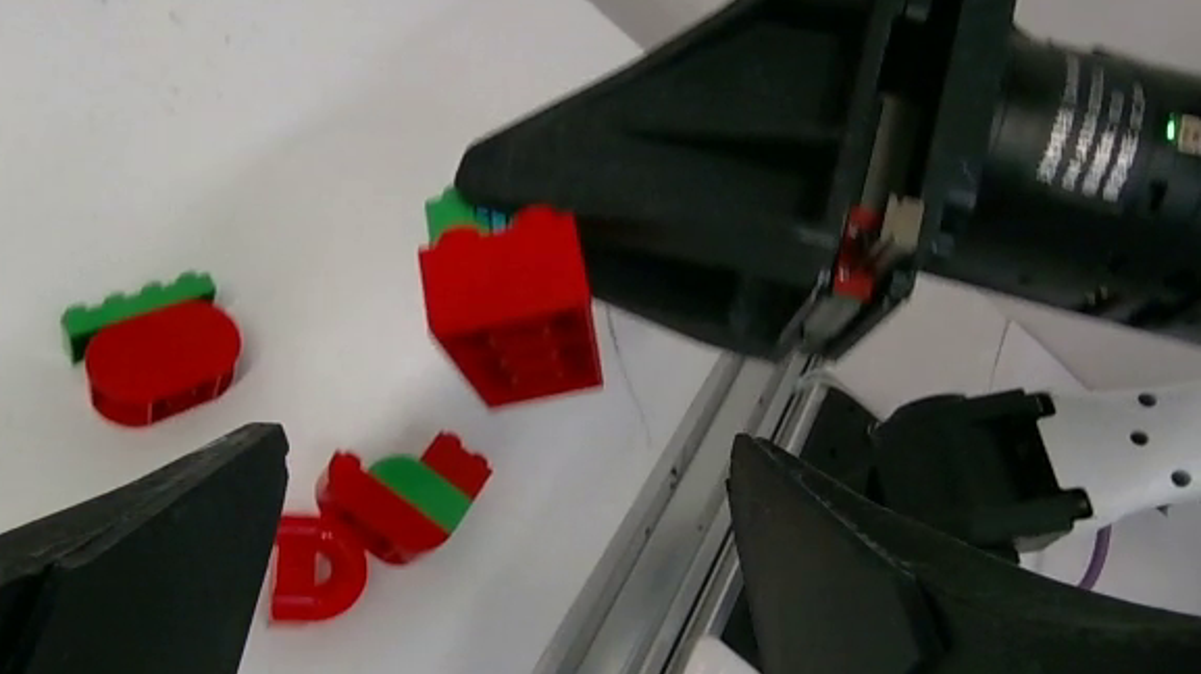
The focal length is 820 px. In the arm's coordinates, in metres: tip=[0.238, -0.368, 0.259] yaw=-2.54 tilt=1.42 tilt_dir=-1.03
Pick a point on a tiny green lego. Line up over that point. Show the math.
Tiny green lego: pixel (84, 321)
Where the gripper would land: (279, 662)
Gap right in the picture ≈ -0.105 m
Gap up in the picture ≈ 0.119 m
Picture right, in the arm's axes = (cos(yaw), sin(yaw)) = (cos(-2.54), sin(-2.54)) = (-0.824, -0.566)
Picture up, in the arm's axes = (-sin(yaw), cos(yaw)) = (0.566, -0.824)
Move = gap right × picture right + gap up × picture up = -0.105 × (-0.824, -0.566) + 0.119 × (0.566, -0.824) = (0.154, -0.039) m
New position = tip + move = (0.238, -0.368) + (0.154, -0.039) = (0.392, -0.407) m
Distance to move = √(0.154² + (-0.039)²) = 0.159 m
Already lined up (within 0.02 m)? 0.159 ≥ 0.02, so no
